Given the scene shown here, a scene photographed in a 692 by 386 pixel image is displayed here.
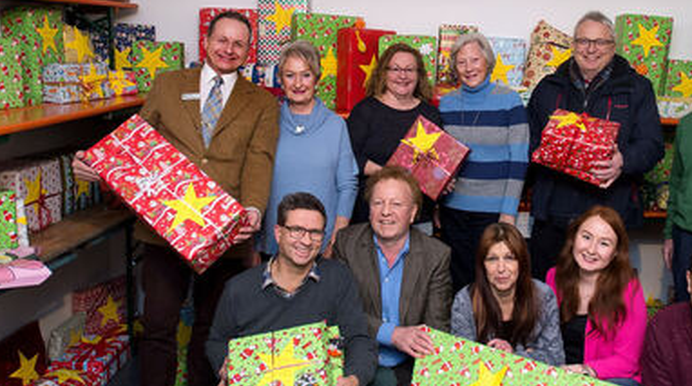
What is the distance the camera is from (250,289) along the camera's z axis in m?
3.01

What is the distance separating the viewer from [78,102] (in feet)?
13.0

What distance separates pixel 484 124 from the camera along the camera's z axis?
12.0 ft

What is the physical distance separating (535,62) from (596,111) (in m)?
0.95

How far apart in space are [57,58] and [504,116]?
6.64ft

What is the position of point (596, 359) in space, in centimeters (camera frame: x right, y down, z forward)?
(92, 61, 306)

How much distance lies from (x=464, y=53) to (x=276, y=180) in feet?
3.09

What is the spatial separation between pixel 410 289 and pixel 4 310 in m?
1.90

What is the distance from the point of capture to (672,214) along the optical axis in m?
3.65

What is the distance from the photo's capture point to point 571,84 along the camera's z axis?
3.61 metres

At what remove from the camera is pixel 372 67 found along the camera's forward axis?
4368 millimetres

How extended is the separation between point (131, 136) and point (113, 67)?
1.58 metres

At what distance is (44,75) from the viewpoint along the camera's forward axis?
154 inches

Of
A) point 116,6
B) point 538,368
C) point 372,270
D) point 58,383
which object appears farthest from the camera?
point 116,6

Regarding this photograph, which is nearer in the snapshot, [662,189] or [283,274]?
[283,274]

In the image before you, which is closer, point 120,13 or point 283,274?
point 283,274

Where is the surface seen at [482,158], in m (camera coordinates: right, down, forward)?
(0.58, -0.15, 3.63)

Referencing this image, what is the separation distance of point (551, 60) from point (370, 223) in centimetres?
164

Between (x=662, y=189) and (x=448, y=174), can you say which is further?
(x=662, y=189)

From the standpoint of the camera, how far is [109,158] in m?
3.18

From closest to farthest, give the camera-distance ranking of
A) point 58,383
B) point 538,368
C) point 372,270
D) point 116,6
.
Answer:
point 538,368, point 372,270, point 58,383, point 116,6

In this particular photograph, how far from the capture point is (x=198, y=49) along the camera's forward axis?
491 centimetres

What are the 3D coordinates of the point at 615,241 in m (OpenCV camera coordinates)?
(0.98, 0.18, 3.06)
